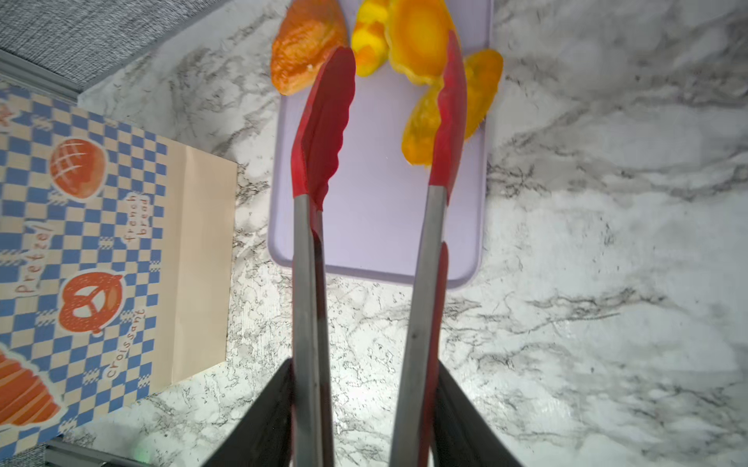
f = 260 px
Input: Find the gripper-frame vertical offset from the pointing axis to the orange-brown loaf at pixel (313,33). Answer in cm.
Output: 14.2 centimeters up
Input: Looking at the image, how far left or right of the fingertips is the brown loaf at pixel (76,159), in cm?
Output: 26.7 centimeters to the left
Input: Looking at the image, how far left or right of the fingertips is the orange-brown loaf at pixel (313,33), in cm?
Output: 6.6 centimeters to the left
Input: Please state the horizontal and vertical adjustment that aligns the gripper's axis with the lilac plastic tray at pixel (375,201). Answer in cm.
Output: 1.1 centimeters to the right and 2.8 centimeters down
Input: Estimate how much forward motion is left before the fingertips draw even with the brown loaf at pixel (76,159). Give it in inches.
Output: ~6.9 inches
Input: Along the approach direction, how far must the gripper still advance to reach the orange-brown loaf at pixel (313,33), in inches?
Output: ~12.6 inches
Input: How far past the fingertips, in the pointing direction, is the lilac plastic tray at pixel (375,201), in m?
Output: ~0.234 meters
